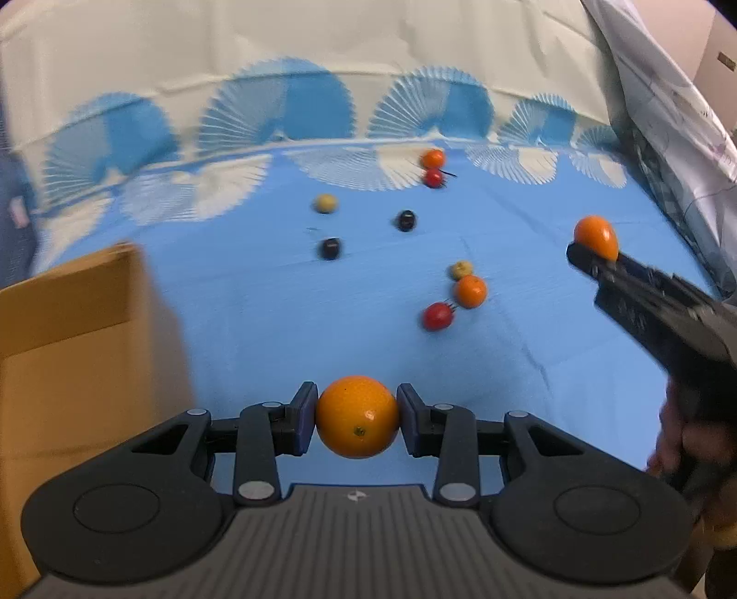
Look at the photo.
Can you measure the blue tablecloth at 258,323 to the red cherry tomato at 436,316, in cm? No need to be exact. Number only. 20
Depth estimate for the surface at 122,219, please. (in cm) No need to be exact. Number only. 44
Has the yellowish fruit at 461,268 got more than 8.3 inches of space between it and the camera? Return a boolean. True
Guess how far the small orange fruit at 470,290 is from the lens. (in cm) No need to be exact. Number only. 39
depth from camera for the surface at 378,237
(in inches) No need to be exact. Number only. 18
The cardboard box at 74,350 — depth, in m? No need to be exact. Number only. 0.28
